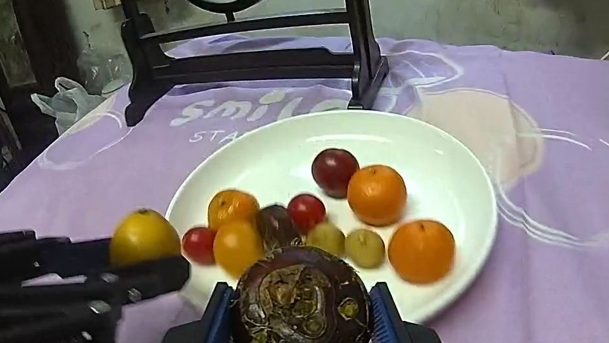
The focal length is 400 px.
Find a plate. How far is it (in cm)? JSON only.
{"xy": [266, 162], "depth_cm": 37.9}
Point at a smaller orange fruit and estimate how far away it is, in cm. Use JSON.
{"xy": [420, 252], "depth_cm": 23.6}
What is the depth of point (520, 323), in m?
0.212
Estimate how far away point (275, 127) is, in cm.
39.0
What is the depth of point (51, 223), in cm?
38.4
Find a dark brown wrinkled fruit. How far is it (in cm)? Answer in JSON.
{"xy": [302, 318], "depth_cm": 10.0}
